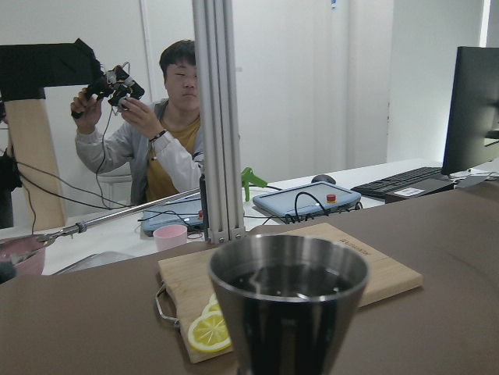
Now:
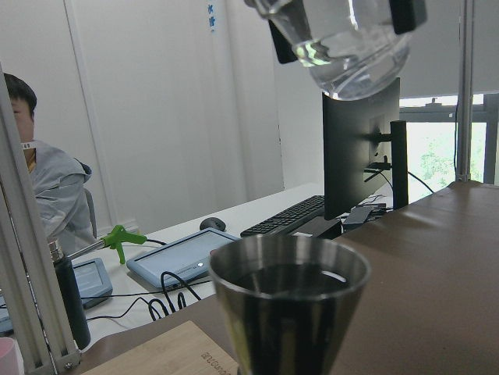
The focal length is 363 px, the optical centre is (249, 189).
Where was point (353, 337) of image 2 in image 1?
[469, 248]
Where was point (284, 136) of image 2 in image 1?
[393, 114]
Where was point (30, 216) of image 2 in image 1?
[230, 120]
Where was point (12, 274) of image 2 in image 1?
[214, 159]
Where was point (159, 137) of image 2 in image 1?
[269, 109]
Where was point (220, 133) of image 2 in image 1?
[326, 109]
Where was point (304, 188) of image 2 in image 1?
[410, 162]
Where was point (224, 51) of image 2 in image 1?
[341, 28]
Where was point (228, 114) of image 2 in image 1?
[338, 90]
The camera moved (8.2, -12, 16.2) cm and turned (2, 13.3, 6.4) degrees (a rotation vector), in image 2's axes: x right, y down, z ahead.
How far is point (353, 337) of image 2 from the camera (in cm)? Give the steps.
Same point in image 1: (469, 248)
Lens distortion: small
Without the rotation = (469, 248) rotated by (-2, -13.3, -6.4) degrees = (372, 236)
Parallax in y = 236 - 337 = -101 px
Pixels from centre = 236 - 189 = 47 px
Depth = (focal length * move down - pixels from centre * move ahead) / parallax = (363 * (-12) - 47 * 16.2) / (-101) = (-4356 - 761.4) / (-101) = -5117.4 / (-101) = 50.7 cm
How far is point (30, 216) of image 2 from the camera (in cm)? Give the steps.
Same point in image 1: (230, 120)
Lens distortion: small
Without the rotation = (230, 120) rotated by (-2, -13.3, -6.4) degrees = (136, 138)
Parallax in x = 136 - 30 = 106 px
Pixels from centre = 136 - 249 = -113 px
Depth = (focal length * move right - pixels from centre * move ahead) / parallax = (363 * 8.2 - (-113) * 16.2) / 106 = (2976.6 - (-1830.6)) / 106 = 4807.2 / 106 = 45.4 cm
